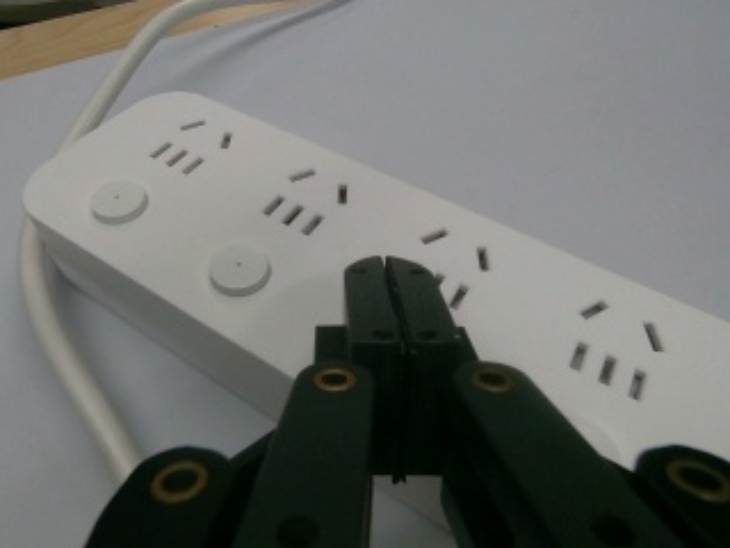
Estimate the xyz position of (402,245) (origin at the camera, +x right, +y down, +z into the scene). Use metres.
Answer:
(0.009, -0.007, 0.128)

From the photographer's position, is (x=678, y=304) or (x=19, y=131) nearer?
(x=678, y=304)

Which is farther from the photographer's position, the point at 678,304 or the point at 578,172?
the point at 578,172

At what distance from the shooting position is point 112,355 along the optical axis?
13.6cm

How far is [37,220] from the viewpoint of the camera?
0.125 m

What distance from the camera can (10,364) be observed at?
13.2 cm

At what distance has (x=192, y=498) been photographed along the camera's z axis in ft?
0.180

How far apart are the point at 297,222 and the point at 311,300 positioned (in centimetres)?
2.4

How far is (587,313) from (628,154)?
11.4 cm

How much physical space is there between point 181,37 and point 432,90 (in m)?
0.122

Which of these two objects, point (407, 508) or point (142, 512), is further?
point (407, 508)

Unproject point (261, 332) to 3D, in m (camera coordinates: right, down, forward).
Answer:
(-0.023, 0.013, 0.110)

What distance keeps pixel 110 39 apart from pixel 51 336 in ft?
0.716

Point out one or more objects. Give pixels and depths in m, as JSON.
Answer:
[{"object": "switch button", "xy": [238, 272], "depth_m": 0.117}]

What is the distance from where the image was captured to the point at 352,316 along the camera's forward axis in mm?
83

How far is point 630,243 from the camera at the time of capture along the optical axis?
6.87 inches

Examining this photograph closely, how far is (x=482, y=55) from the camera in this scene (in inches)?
9.44

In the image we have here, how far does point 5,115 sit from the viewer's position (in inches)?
7.68
